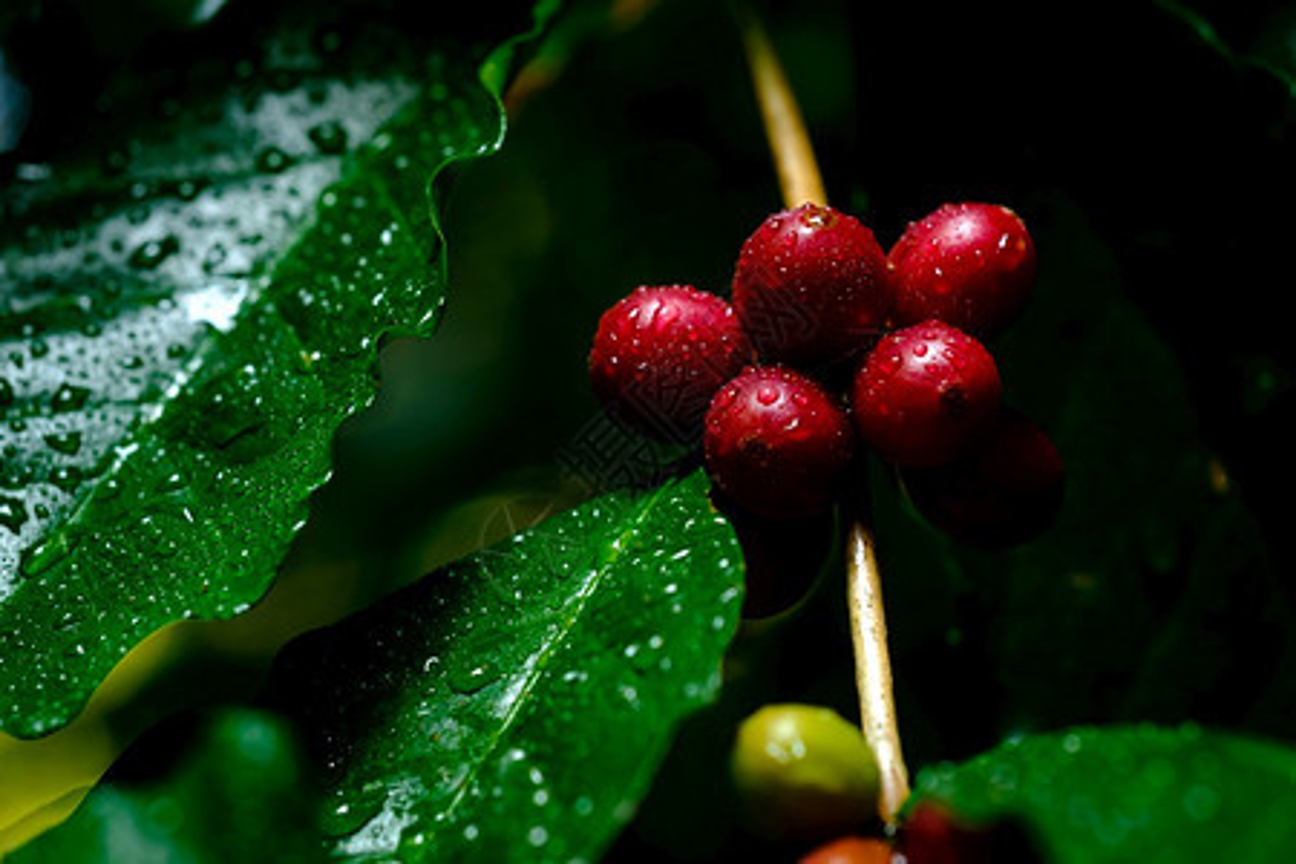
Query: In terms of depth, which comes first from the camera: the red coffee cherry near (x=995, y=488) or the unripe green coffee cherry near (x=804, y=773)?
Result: Out of the red coffee cherry near (x=995, y=488) and the unripe green coffee cherry near (x=804, y=773), closest to the camera is the unripe green coffee cherry.
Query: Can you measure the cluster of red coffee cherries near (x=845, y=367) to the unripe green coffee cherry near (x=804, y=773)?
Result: The real-world distance between the cluster of red coffee cherries near (x=845, y=367) and the unripe green coffee cherry near (x=804, y=773) is approximately 1.9 inches.
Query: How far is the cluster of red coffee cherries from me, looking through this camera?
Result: The distance between the lens and the cluster of red coffee cherries is 7.4 inches.
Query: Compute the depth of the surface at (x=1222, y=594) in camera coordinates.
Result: From the viewpoint of this photo, the surface at (x=1222, y=594) is 9.2 inches away.
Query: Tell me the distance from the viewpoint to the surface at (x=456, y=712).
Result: The estimated depth of the surface at (x=456, y=712) from the camera is 6.7 inches.
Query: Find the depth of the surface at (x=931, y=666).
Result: From the lens, the surface at (x=931, y=666) is about 9.7 inches away.
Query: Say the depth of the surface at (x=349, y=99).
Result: The picture puts the surface at (x=349, y=99) at a depth of 8.7 inches.
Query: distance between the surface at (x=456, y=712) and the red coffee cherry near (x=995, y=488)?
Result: As the crow flies, the surface at (x=456, y=712) to the red coffee cherry near (x=995, y=488) is 2.1 inches.
